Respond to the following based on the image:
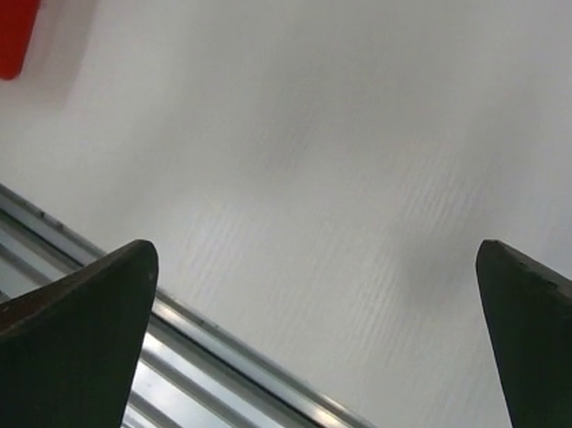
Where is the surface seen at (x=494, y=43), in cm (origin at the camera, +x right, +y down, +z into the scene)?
(11.7, -9.6, 28.5)

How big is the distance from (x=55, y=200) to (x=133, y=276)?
0.300 m

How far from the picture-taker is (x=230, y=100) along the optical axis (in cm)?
35.0

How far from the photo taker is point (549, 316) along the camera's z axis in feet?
0.334

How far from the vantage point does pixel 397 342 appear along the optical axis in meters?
0.304

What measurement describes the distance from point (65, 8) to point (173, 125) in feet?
0.449

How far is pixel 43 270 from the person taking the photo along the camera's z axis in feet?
1.330

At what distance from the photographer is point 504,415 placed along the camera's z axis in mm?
280

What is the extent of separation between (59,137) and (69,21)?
8.8 cm

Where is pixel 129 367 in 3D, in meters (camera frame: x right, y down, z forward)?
(-0.037, 0.036, 0.134)

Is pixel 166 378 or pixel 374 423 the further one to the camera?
pixel 166 378

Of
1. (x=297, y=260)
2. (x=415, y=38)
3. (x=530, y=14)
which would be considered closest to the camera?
(x=530, y=14)

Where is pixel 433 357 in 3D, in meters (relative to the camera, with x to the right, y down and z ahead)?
(0.082, 0.079, 0.296)

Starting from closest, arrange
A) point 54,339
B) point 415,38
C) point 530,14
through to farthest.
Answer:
point 54,339 < point 530,14 < point 415,38

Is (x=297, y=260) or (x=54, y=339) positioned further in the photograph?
(x=297, y=260)

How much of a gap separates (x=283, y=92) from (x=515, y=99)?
0.454 ft

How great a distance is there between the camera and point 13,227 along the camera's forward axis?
16.54 inches

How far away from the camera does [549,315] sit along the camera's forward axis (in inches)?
4.01

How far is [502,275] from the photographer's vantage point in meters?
0.129

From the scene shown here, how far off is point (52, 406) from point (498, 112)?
260mm

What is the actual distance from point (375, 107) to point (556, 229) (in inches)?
4.76

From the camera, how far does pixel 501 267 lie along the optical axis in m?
0.130

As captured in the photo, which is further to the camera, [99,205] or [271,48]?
[99,205]
